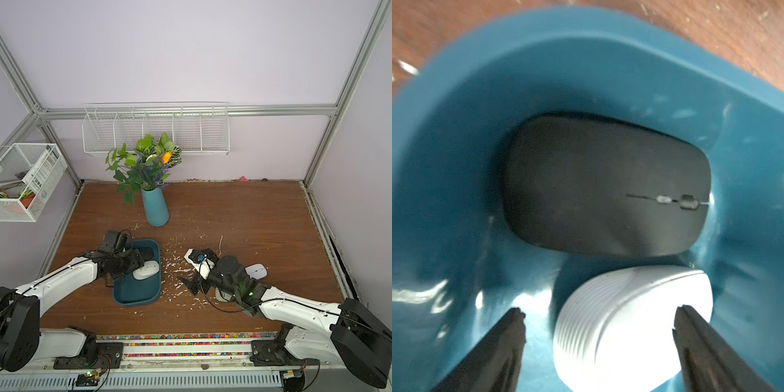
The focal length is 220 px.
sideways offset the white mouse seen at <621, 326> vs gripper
1.1 centimetres right
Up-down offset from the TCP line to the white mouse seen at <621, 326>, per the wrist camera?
0.2 centimetres down
